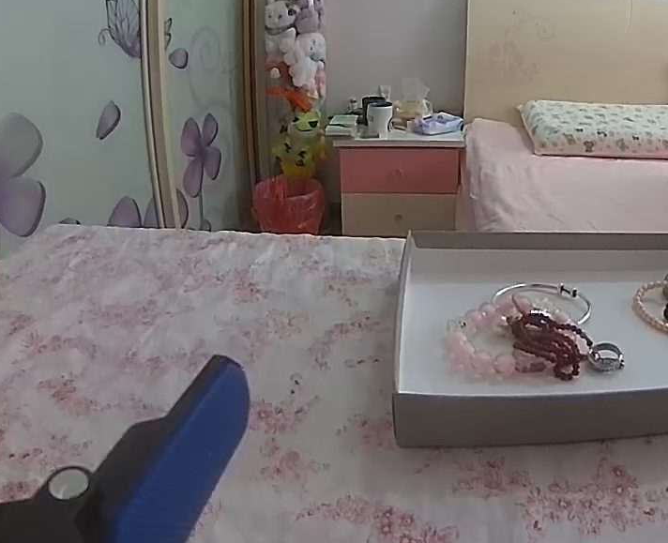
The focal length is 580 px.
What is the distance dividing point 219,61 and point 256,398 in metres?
1.865

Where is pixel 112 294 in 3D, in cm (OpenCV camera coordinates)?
(-18.3, 2.3, 44.8)

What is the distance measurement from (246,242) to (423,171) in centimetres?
157.6

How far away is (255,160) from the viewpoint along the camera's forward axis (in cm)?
245.5

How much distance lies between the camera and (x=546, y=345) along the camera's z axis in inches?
13.17

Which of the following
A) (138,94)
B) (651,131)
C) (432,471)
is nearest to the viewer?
(432,471)

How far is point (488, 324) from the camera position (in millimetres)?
378

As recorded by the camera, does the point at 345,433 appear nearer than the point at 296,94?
Yes

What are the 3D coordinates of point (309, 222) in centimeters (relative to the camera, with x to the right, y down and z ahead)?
(-9.1, -17.3, 208.6)

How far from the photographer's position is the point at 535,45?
2019mm

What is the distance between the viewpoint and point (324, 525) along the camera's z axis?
24.5cm

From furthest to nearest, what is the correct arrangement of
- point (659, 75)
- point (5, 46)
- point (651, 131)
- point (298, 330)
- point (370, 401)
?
1. point (659, 75)
2. point (651, 131)
3. point (5, 46)
4. point (298, 330)
5. point (370, 401)

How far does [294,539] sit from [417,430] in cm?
8.4

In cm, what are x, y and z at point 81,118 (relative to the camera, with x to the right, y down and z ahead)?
(-60.8, -32.5, 122.4)

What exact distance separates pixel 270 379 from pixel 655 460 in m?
0.223

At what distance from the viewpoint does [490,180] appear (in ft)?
5.278

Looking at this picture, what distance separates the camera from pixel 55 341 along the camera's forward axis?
388mm

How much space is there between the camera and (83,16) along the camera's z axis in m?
1.156

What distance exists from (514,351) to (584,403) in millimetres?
86

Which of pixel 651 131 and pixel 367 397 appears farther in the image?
pixel 651 131

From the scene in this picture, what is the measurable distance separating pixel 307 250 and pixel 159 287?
0.451 ft

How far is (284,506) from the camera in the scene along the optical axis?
0.839 ft

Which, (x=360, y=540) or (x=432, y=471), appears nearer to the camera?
(x=360, y=540)
